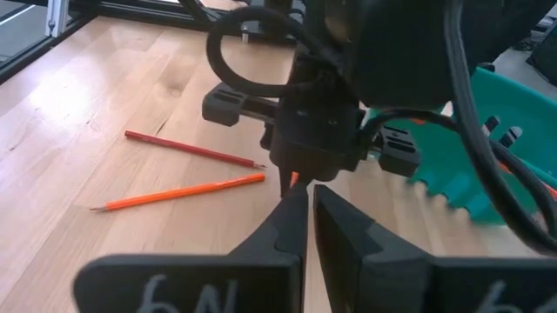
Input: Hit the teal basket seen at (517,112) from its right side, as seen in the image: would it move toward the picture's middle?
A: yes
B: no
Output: A: yes
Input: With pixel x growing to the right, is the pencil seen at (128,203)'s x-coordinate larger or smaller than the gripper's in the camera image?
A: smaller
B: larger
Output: A: smaller
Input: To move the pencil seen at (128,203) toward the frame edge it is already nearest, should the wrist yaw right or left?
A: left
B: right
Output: B: right
